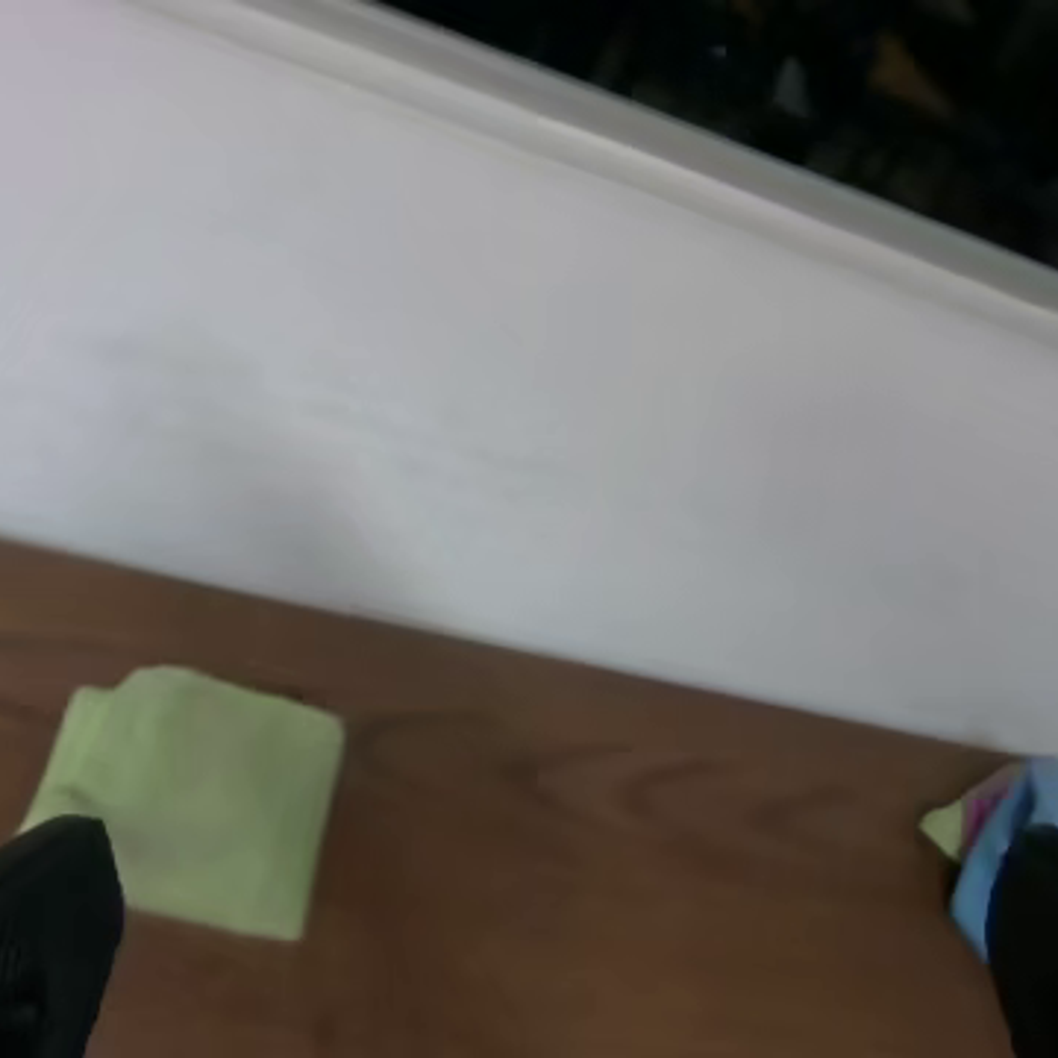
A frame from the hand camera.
Does hugging the left side of the frame give less or more clearance from the blue cloth @ (x=1056, y=794) than hugging the right side?
[a] less [b] more
Answer: [b]
Which half of the frame is the worse place to drop a tool that must not touch the part of the blue cloth @ (x=1056, y=794), left or right?
[a] left [b] right
Answer: [b]
